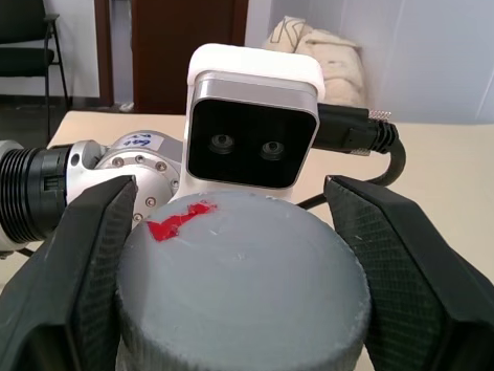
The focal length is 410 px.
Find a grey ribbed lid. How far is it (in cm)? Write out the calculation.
Pixel: (245, 306)
Edges: (118, 297), (368, 297)
Apparent span = 368 - 118 = 250 px
Physical span ≈ 4.4 cm
Distance from the camera = focal length * physical span / apparent span = 410 * 4.4 / 250 = 7.2 cm
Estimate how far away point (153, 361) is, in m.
0.066
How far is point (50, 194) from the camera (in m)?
0.230
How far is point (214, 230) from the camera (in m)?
0.084
